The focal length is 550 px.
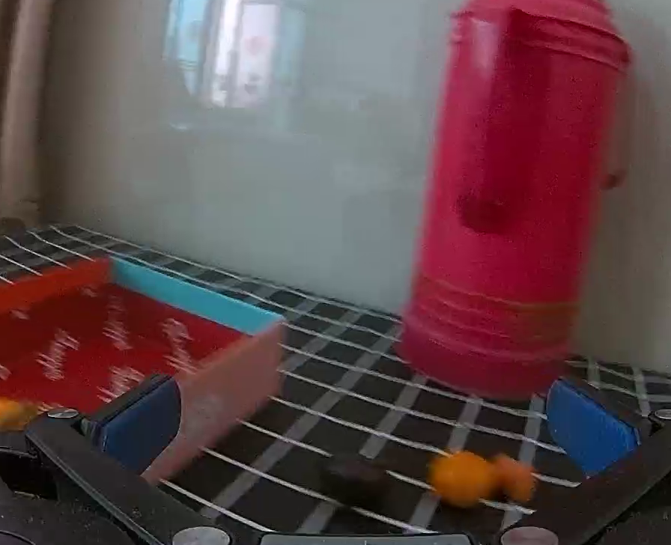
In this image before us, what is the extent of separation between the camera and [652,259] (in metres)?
0.470

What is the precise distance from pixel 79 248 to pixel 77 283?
0.244 metres

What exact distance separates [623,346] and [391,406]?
26.6cm

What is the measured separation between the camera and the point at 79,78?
70.9 centimetres

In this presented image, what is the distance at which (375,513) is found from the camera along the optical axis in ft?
0.885

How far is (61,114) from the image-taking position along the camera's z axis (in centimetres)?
73.2

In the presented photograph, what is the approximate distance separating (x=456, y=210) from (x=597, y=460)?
1.017 feet

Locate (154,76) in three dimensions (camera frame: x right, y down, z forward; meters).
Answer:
(-0.231, -0.244, 0.655)

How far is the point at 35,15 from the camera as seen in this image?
622 mm

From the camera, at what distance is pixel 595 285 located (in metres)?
0.496

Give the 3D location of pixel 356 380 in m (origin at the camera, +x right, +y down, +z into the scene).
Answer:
(0.016, 0.081, 0.415)

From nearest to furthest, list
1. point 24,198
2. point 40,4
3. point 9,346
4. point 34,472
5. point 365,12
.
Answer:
point 34,472 < point 9,346 < point 365,12 < point 40,4 < point 24,198

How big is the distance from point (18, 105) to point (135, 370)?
493mm

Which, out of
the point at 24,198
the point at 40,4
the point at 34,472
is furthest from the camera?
the point at 24,198

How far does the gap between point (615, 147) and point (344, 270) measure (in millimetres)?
306

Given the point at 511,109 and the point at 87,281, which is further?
the point at 87,281

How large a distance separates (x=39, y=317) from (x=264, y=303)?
0.753ft

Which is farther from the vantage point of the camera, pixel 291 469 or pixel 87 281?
pixel 87 281

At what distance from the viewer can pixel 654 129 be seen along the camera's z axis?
1.471ft

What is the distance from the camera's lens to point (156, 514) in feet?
0.209

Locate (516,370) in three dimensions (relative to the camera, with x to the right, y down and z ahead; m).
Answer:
(0.134, 0.074, 0.401)

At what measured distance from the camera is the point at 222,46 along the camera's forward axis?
61.0 cm
